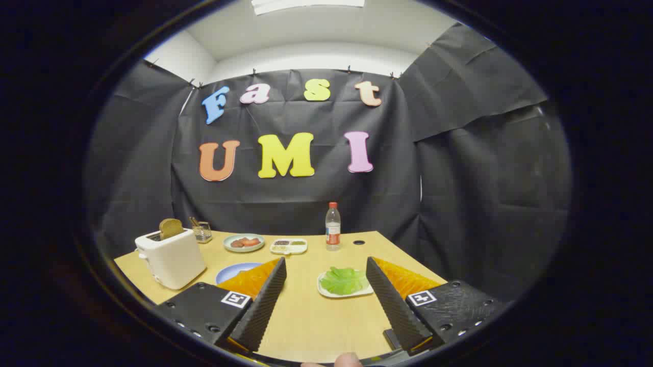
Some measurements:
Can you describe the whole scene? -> A two-jawed gripper reaches over a table holding a white toaster, some plates and dishes of food, and a bottle. Dark cloth hangs around the table, with large colourful letters fixed to it. A bright light is on the ceiling above.
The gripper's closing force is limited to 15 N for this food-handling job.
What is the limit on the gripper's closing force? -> 15 N
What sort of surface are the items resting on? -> A light wooden-looking table
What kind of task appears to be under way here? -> Preparing food, perhaps a sandwich
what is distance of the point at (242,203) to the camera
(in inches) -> around 36.4 inches
